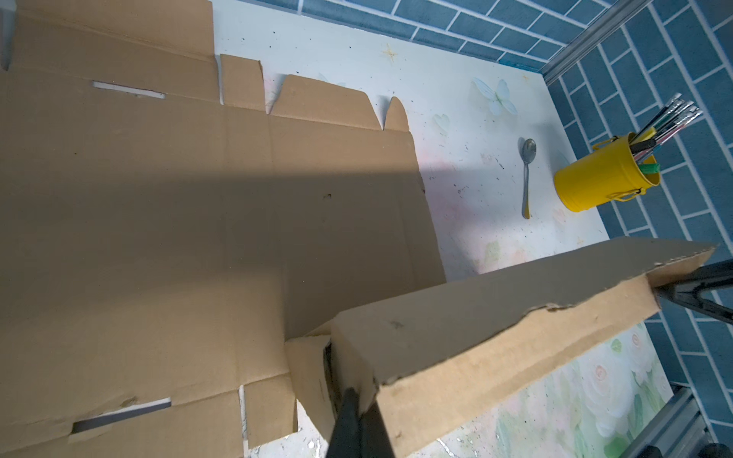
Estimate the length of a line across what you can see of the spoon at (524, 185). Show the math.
True size ≈ 15.2 cm
Endpoints: (522, 214), (529, 138)
Size in the image = √((529 − 522)² + (214 − 138)²) = 76 px
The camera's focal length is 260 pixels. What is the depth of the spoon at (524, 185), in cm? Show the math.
Distance = focal length × true size ÷ size in the image = 260 × 15.2 ÷ 76 = 52.0 cm
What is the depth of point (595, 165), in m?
0.468
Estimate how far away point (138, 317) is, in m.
0.214
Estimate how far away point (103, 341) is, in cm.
20.2
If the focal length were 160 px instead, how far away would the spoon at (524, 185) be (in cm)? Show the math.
Distance = focal length × true size ÷ size in the image = 160 × 15.2 ÷ 76 = 32.0 cm
